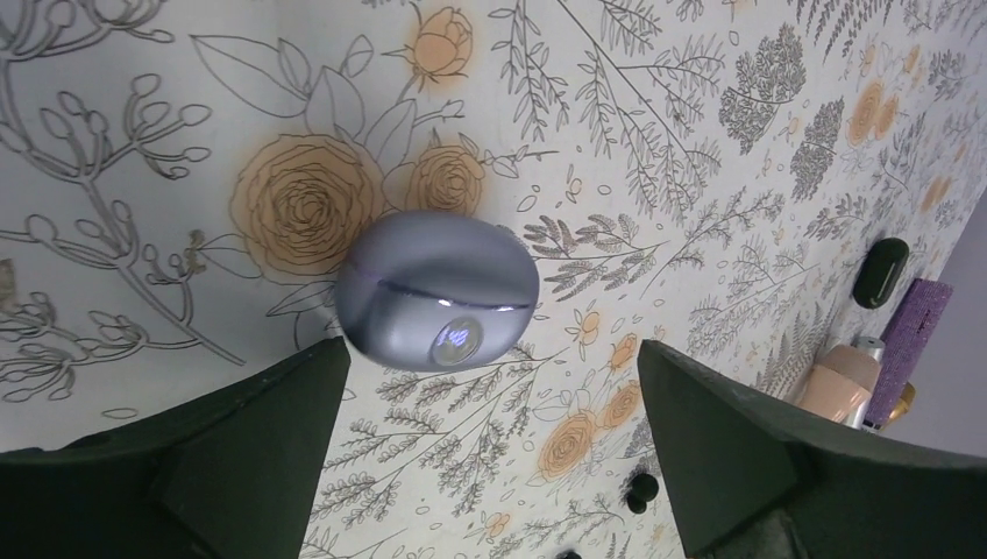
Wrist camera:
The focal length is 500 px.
The charging case seen at (437,285): left or right of the hand?
=> left
